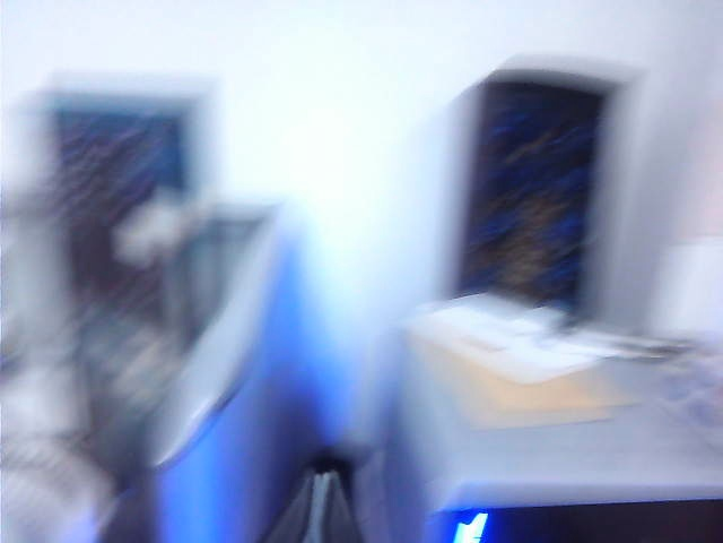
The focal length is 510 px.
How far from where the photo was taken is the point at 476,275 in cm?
83.2

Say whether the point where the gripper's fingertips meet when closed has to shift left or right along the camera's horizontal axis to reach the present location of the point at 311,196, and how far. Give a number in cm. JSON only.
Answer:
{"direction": "left", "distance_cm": 9.6}

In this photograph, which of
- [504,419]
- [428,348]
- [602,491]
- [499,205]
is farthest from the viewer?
[499,205]

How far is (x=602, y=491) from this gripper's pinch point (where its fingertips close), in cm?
35.5

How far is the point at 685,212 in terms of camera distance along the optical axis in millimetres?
778

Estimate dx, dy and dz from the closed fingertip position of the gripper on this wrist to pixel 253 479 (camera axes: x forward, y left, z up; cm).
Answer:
(40.7, 10.5, -16.3)

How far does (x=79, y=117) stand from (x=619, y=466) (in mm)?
825

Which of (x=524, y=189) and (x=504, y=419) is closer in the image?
(x=504, y=419)

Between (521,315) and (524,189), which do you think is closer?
(521,315)

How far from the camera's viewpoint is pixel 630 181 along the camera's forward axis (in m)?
0.915

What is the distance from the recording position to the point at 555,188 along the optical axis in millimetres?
844

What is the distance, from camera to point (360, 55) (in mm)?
843

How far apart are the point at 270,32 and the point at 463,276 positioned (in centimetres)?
49.8

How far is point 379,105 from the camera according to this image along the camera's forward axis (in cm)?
86.6

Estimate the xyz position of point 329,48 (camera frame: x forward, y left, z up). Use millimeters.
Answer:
(835, 68, 364)

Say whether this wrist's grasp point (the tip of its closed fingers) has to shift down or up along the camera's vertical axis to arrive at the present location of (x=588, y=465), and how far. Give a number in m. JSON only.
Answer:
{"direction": "down", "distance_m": 0.114}

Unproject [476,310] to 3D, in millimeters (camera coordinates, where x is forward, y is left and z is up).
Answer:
(711, -146, -52)

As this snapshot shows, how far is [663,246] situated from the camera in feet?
2.688

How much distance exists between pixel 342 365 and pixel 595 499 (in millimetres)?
660

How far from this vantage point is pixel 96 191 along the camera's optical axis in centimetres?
79.1

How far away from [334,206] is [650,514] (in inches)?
25.78

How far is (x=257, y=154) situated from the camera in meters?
0.869

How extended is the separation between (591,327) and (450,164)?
0.385 metres

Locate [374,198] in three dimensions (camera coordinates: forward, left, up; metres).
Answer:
(0.908, -0.006, 0.132)

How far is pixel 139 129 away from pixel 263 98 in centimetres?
19.8

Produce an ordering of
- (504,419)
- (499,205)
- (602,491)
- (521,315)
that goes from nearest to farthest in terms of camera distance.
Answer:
(602,491)
(504,419)
(521,315)
(499,205)

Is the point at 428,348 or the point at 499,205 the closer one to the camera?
the point at 428,348
